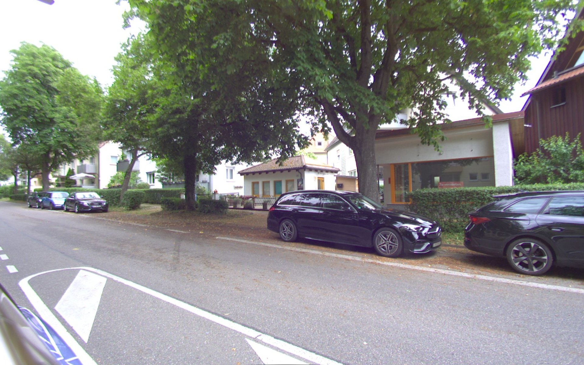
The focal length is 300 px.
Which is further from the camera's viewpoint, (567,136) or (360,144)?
(567,136)

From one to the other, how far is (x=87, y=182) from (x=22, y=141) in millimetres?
11836

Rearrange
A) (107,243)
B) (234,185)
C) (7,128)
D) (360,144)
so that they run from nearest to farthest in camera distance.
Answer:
(107,243) < (360,144) < (234,185) < (7,128)

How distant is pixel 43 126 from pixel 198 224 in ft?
94.4

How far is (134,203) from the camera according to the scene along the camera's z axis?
841 inches

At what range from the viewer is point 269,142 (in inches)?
655

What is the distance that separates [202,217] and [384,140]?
9.70 m

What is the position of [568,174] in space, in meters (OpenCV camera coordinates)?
(10.36, -0.24, 11.20)

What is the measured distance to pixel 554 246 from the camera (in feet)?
16.5

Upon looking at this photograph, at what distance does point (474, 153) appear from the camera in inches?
500

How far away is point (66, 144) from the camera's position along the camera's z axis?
31053 mm

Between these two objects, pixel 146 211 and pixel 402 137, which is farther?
pixel 146 211

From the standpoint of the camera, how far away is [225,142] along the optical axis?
1688 centimetres

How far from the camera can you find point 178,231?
1075 centimetres

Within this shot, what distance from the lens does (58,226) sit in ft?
41.6

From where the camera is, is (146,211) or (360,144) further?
(146,211)

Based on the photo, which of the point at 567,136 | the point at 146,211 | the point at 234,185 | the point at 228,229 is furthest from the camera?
the point at 234,185

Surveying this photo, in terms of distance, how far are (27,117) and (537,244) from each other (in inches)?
1582

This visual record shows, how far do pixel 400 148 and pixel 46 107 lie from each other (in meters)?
34.3

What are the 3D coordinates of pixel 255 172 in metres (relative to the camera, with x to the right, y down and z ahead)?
(-2.48, -0.64, 23.34)

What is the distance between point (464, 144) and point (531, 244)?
8.75m

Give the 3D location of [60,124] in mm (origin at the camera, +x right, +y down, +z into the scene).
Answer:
(-23530, -5750, 31531)

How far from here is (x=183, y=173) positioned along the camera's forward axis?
54.2ft
